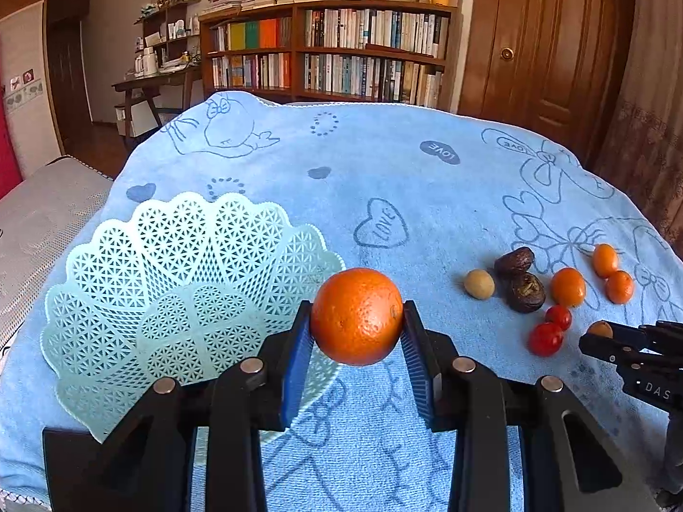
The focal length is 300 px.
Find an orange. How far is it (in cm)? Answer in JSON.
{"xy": [357, 310], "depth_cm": 10.4}
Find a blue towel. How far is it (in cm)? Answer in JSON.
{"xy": [421, 196], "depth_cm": 36.0}
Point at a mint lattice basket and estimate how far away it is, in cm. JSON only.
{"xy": [179, 290], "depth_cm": 21.5}
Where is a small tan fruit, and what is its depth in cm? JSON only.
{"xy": [477, 281], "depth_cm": 23.5}
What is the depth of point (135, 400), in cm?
12.8
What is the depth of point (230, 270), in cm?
23.8
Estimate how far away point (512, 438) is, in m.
0.142
